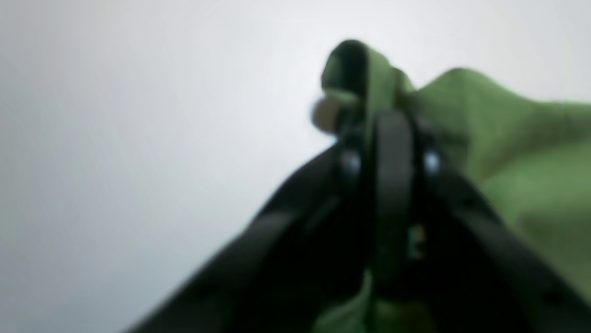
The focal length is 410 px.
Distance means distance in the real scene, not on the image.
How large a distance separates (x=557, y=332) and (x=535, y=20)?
0.457 ft

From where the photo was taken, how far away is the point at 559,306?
0.056 metres

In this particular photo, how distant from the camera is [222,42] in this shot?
0.151 meters

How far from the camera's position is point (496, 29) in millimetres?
148

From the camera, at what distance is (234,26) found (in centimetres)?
15.1

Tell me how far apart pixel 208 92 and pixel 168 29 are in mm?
26

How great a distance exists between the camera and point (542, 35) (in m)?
0.147

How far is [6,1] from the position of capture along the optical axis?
0.502 feet

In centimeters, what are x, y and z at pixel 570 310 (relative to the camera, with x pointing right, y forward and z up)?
(4.1, 5.4, -2.2)

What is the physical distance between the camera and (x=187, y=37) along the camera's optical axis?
151 mm

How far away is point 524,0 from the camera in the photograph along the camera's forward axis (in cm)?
14.9

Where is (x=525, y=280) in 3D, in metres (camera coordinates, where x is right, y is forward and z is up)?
(0.037, 0.061, -0.018)

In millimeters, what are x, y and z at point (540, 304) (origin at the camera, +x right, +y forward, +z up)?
(36, 56, -21)

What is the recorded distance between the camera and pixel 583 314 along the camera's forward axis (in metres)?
0.054

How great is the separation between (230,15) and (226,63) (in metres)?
0.017
